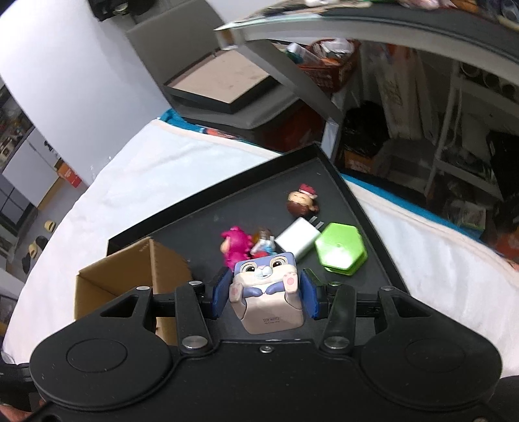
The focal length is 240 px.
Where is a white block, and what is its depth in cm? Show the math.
Location: (296, 242)
Endpoints: (287, 227), (309, 248)
Size in the image = √((309 - 287)² + (248 - 227)²) = 30 px
True size ≈ 4.0 cm
Depth = focal length · true size / size in the image = 240 · 4.0 / 30 = 32.0 cm
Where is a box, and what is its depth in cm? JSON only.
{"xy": [136, 275], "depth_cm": 30.5}
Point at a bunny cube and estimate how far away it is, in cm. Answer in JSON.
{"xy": [267, 291], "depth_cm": 12.1}
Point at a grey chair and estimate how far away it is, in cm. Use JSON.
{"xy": [248, 115], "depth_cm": 58.3}
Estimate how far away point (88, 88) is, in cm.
110.3
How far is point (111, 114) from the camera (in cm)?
131.0
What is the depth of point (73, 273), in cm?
44.4
